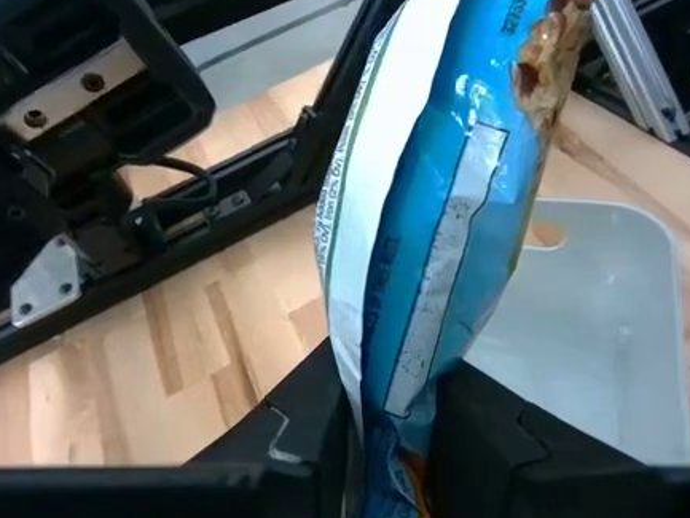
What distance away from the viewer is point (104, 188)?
1.080ft

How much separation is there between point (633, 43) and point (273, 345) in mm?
308

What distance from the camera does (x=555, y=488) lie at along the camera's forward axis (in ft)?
0.157

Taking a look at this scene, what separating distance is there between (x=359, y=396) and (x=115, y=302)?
33.6cm

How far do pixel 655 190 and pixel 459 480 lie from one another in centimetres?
31.6

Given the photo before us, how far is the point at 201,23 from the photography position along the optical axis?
58.4cm

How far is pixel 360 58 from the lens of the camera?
0.328m

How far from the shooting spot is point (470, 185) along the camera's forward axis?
6.8 cm

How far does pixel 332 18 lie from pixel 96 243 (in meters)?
2.326

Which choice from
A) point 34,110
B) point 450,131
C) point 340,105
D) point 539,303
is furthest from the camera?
point 340,105

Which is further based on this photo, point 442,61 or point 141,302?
point 141,302

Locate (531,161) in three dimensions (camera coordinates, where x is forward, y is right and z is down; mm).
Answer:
(69, 24, -13)

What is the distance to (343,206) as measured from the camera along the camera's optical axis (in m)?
0.073

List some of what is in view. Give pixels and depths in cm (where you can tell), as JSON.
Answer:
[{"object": "blue granola bar", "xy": [448, 215], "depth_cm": 6.9}, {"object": "clear tray", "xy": [615, 343]}]

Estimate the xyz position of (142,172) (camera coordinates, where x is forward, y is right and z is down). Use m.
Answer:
(0.451, -0.179, -0.076)

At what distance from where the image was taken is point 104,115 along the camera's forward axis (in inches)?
6.35

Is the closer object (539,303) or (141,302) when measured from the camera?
(539,303)

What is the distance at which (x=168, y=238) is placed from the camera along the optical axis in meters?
0.374
